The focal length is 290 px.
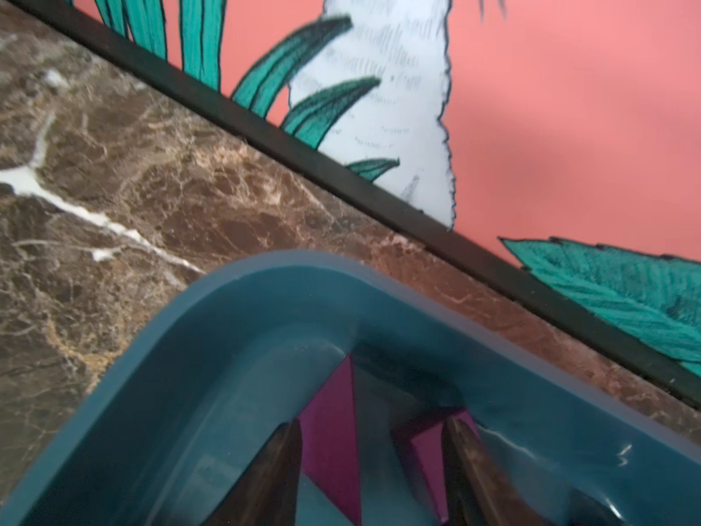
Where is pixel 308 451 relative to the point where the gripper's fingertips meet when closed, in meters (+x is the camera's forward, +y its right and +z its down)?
(0.016, -0.022, 0.013)

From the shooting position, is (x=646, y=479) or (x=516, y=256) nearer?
(x=646, y=479)

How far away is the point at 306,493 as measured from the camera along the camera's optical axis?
126 mm

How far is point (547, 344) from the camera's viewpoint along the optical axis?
174 mm

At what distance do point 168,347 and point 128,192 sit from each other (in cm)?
12.2

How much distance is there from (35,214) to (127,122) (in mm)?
67

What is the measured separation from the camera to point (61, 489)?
0.238 ft

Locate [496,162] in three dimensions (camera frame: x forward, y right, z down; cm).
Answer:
(16.9, 8.6, -5.5)

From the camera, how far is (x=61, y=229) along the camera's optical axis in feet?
0.515

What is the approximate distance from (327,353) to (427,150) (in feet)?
0.427

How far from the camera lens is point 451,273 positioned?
18.2 cm

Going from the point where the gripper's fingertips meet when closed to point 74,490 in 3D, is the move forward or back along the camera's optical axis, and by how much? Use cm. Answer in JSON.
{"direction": "back", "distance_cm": 1.7}

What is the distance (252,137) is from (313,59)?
71 millimetres

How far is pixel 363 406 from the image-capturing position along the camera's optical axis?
0.142 m

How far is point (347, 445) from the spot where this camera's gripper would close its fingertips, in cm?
2.2

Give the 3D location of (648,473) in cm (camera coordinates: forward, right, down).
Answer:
(11.3, 12.5, 8.2)

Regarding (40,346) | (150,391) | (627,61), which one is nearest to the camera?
(150,391)

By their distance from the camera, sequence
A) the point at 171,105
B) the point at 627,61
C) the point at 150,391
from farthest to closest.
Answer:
the point at 171,105 → the point at 627,61 → the point at 150,391

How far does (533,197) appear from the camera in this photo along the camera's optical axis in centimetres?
17.3

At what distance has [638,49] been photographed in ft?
0.359

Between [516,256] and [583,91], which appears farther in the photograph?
[516,256]

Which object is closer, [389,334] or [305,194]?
[389,334]

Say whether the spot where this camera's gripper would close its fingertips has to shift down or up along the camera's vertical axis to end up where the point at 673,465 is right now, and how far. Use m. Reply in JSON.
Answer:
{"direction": "down", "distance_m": 0.017}

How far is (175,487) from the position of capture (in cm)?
11.8

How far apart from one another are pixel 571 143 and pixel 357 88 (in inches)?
4.71

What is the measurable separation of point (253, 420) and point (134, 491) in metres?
0.043

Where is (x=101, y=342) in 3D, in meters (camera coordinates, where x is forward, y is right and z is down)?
(0.141, -0.113, 0.034)
